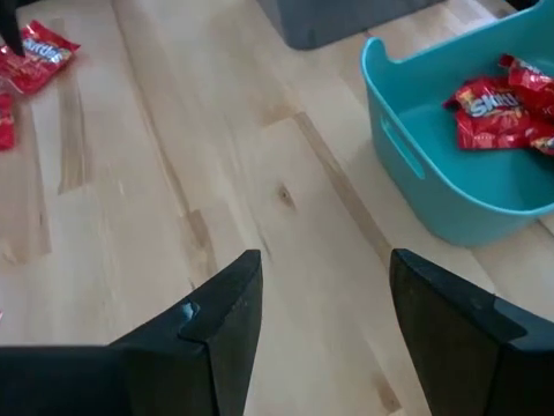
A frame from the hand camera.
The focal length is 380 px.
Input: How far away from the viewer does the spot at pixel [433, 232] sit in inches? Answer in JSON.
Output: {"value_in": 9.6}
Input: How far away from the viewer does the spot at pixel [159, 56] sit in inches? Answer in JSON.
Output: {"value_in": 14.5}
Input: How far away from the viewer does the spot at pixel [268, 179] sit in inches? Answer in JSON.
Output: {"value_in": 11.3}
